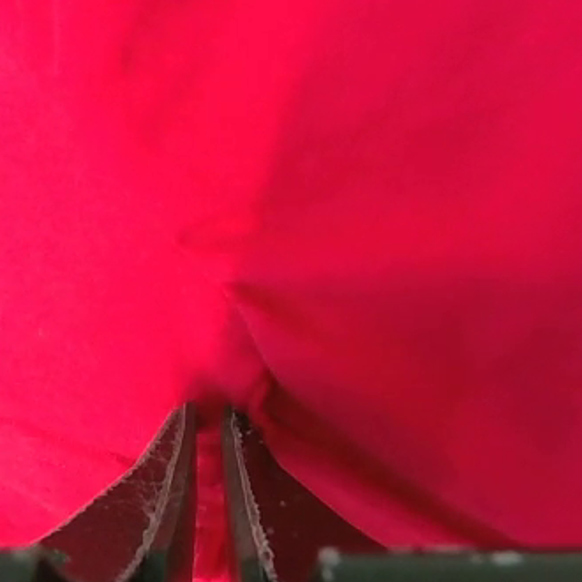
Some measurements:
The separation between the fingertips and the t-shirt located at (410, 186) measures 6.6 centimeters.
